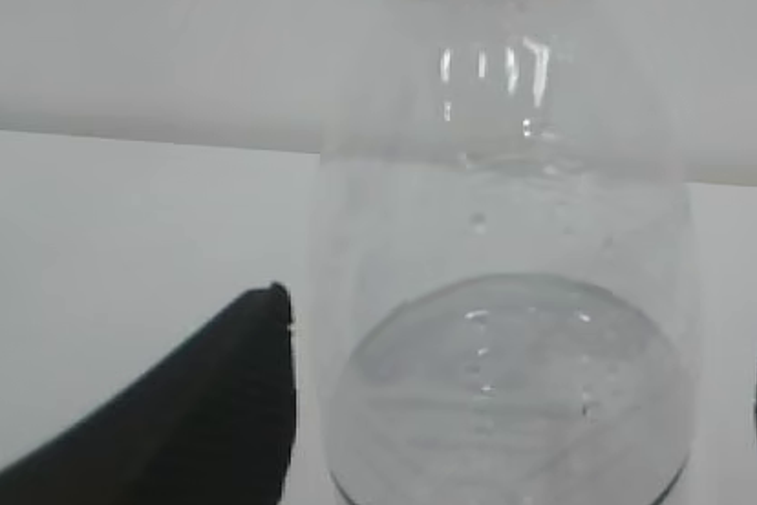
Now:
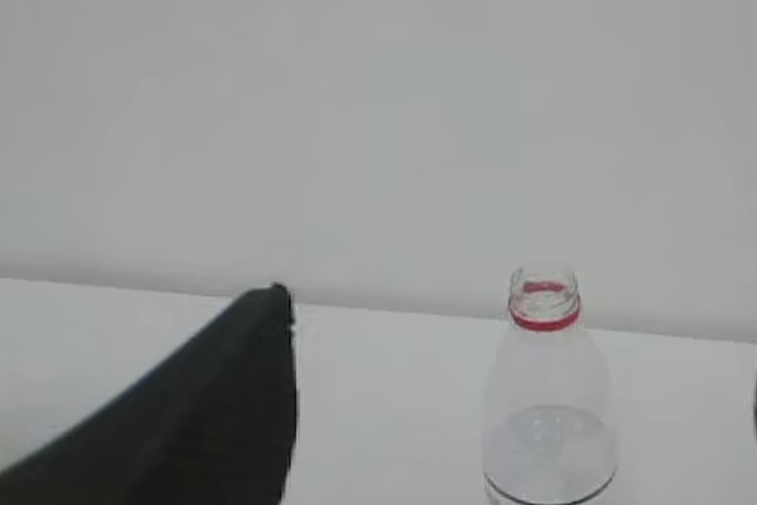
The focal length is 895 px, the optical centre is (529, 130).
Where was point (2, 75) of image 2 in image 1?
out of view
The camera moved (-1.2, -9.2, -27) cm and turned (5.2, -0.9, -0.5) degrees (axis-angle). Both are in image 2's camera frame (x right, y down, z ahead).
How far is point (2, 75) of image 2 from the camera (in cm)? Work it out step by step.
Same point in image 1: out of view, so can't triangulate
Depth by eye ≈ 72.1 cm
